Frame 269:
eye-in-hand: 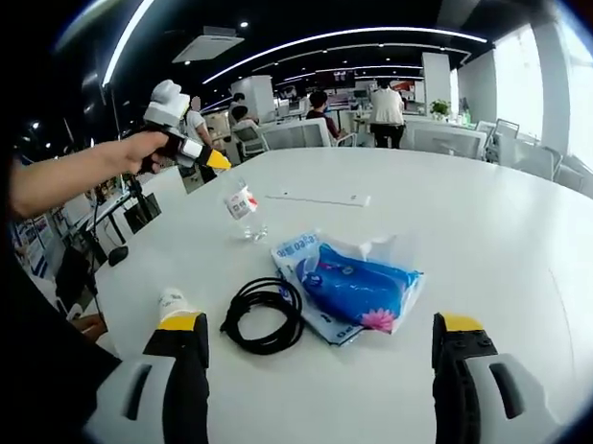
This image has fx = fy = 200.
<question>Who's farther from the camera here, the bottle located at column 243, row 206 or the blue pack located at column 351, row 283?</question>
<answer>The bottle.</answer>
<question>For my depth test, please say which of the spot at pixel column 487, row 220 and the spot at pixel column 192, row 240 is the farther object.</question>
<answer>The spot at pixel column 192, row 240.</answer>
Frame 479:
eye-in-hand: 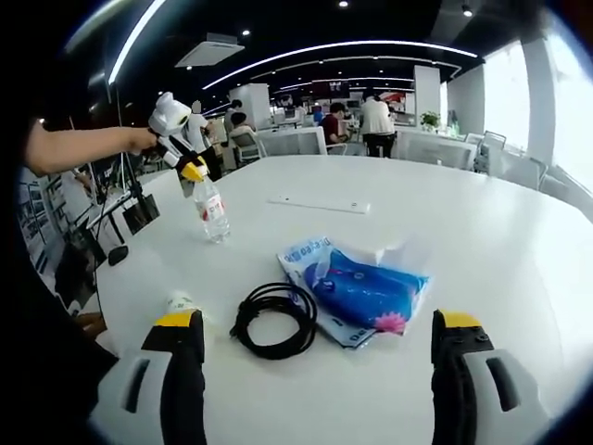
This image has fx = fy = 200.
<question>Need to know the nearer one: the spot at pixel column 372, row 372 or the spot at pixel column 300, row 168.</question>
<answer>The spot at pixel column 372, row 372.</answer>
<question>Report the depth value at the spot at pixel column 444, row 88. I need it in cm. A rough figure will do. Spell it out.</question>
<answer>Three hundred nine centimetres.</answer>
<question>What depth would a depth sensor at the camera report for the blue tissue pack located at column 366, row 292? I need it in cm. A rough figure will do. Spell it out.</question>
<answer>Twenty-three centimetres.</answer>
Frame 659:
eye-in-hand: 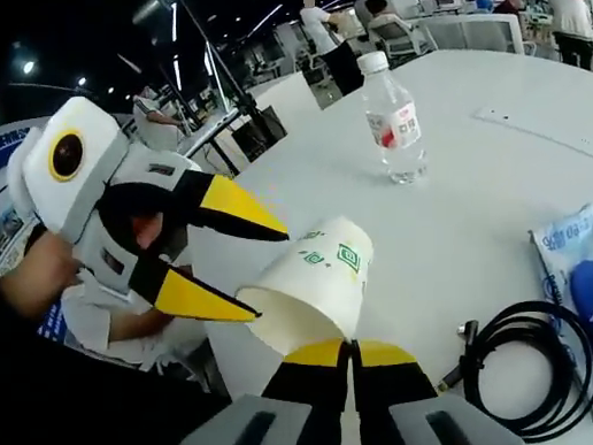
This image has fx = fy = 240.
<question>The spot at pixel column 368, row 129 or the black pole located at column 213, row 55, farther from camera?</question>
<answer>The black pole located at column 213, row 55.</answer>
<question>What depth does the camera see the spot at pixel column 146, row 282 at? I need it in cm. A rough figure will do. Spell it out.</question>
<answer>Ten centimetres.</answer>
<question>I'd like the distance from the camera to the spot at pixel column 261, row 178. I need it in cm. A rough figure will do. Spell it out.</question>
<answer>Fifty-eight centimetres.</answer>
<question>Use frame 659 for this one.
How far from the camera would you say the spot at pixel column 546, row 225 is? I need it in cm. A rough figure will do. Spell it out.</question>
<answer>Fifteen centimetres.</answer>
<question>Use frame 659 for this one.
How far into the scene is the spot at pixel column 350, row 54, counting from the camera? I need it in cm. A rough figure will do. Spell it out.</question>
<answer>Two hundred eighteen centimetres.</answer>
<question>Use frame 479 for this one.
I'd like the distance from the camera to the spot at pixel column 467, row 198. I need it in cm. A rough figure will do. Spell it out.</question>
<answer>Fifty-three centimetres.</answer>
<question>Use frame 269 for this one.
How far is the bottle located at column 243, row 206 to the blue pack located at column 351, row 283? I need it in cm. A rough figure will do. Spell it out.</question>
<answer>Twenty-four centimetres.</answer>
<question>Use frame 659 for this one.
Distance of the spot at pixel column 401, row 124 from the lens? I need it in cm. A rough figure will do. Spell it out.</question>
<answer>Twenty-five centimetres.</answer>
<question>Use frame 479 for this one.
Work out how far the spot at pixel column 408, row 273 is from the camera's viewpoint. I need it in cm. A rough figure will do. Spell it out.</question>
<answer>Twenty-one centimetres.</answer>
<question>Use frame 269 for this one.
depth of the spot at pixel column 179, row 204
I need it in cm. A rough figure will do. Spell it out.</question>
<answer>Seventy-six centimetres.</answer>
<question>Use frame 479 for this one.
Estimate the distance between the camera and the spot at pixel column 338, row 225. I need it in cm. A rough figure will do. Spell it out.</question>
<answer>Forty-six centimetres.</answer>
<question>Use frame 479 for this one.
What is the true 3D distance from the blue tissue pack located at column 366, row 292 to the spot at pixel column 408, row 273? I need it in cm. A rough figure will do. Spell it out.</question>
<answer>Six centimetres.</answer>
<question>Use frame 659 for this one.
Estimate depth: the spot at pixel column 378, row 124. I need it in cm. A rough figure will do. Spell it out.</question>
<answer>Twenty-seven centimetres.</answer>
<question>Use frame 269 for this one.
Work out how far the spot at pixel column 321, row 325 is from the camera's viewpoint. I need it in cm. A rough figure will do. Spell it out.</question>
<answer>Twenty-three centimetres.</answer>
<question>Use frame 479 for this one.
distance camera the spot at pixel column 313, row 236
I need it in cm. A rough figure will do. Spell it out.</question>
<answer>Forty-three centimetres.</answer>
